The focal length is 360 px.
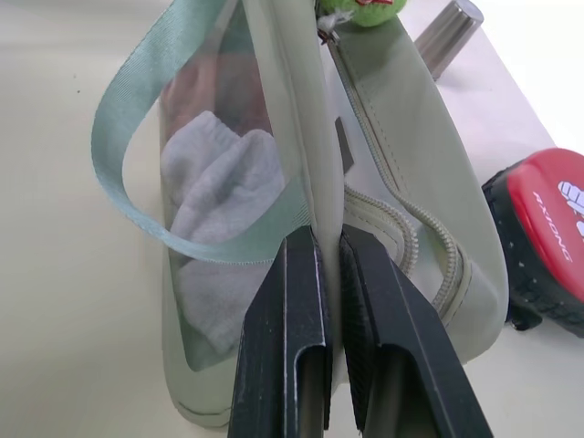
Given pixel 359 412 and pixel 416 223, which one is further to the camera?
pixel 416 223

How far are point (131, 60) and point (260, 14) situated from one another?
0.229ft

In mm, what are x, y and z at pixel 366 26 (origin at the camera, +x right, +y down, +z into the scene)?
(34, -84, 156)

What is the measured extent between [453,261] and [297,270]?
54 mm

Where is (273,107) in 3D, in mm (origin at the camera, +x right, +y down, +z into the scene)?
(-4, -33, 106)

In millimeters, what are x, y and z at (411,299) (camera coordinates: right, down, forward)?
(23, 15, 65)

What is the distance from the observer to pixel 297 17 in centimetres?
10.2

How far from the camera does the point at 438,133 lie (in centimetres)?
13.2

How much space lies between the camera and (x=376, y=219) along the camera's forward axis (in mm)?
102

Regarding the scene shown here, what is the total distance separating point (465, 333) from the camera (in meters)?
0.102

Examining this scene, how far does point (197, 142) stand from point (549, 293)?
301mm

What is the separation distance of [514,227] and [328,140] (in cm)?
27.0

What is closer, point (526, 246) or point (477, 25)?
point (526, 246)

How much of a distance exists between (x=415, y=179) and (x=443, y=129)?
0.026 metres

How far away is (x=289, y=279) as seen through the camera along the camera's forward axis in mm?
68

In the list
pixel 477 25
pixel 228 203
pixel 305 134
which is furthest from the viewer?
pixel 477 25

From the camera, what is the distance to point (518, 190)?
0.315 m

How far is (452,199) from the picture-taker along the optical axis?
4.75 inches

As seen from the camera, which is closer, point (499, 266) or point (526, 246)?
point (499, 266)

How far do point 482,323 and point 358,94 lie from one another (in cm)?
9.3

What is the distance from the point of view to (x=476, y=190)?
0.124m

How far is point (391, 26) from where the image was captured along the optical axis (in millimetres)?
153

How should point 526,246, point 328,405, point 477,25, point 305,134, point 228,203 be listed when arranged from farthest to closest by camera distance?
point 477,25 → point 526,246 → point 228,203 → point 305,134 → point 328,405
